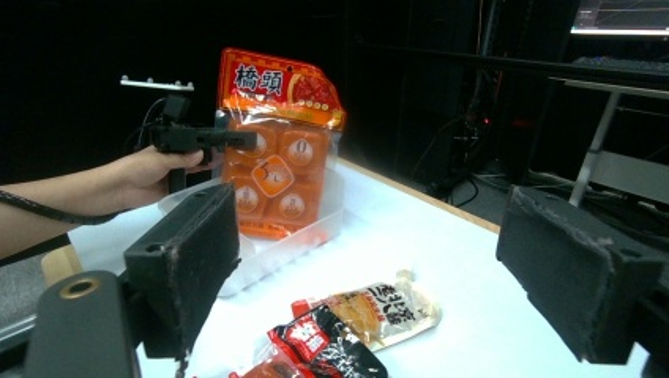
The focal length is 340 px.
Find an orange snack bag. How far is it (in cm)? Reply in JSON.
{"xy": [276, 93], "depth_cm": 49.8}
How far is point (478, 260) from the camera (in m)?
0.482
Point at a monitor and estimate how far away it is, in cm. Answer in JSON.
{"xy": [606, 18], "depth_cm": 126.4}
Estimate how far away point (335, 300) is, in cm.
39.7
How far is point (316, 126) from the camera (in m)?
0.504
